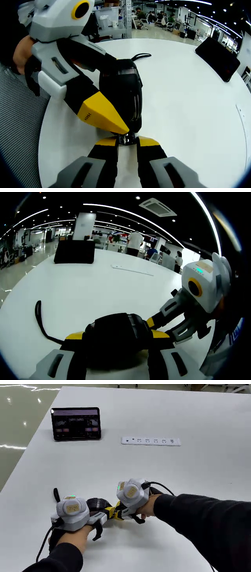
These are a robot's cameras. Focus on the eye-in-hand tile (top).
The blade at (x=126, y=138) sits 0.112 metres from the camera.
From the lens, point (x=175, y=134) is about 0.121 metres away.
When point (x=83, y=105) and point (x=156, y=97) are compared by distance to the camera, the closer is point (x=83, y=105).
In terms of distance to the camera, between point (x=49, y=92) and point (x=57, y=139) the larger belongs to point (x=57, y=139).
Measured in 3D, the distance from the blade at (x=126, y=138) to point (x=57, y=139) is 0.129 metres.
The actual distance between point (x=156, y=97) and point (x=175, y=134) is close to 0.078 metres.
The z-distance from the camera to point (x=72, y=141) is 0.118 metres.
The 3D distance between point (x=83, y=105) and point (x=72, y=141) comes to 0.103 metres.
